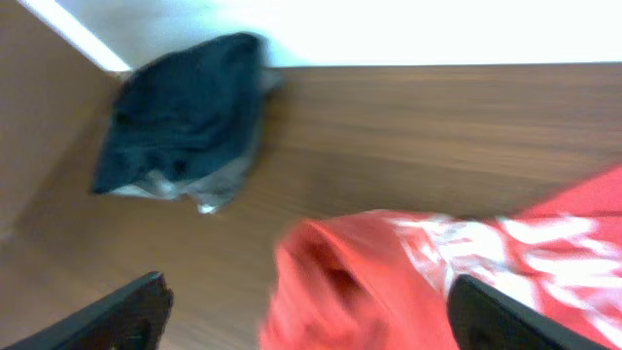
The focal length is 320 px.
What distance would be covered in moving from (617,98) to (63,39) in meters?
0.911

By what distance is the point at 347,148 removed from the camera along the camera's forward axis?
1.303ft

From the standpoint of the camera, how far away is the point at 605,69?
31.9cm

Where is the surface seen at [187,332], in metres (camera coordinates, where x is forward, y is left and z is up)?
(0.361, 0.140, -0.183)

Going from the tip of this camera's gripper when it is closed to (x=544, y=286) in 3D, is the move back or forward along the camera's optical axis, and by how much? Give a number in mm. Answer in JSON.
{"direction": "forward", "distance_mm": 142}

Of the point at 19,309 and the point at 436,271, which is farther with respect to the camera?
the point at 19,309

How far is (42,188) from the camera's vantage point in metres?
0.653

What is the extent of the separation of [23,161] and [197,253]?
0.503 meters

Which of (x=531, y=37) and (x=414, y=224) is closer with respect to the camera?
(x=414, y=224)

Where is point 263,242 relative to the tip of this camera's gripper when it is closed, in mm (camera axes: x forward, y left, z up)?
(284, 53, -47)

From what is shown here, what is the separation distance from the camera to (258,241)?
383 millimetres

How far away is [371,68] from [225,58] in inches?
8.08

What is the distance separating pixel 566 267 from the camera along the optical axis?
0.238 meters

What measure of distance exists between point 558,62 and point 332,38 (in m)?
0.265

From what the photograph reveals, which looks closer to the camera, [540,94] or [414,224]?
[414,224]

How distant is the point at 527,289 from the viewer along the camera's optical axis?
0.783 feet

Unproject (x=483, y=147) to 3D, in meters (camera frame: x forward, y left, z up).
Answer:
(0.329, -0.184, 0.028)

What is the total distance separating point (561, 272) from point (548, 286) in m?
0.015

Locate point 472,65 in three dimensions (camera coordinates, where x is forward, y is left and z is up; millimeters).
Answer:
(383, -201, 133)

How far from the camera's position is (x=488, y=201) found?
0.992 ft

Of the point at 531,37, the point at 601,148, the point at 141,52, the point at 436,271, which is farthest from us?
the point at 141,52

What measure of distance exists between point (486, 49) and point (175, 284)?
473mm

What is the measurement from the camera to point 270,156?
442 millimetres

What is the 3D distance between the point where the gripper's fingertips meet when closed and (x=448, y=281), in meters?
0.202

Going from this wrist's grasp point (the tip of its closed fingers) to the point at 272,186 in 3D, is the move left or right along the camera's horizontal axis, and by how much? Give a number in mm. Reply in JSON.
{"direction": "left", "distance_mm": 47}

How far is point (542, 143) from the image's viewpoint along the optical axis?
0.308m

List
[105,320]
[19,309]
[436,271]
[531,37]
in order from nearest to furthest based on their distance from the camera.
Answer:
[105,320]
[436,271]
[531,37]
[19,309]
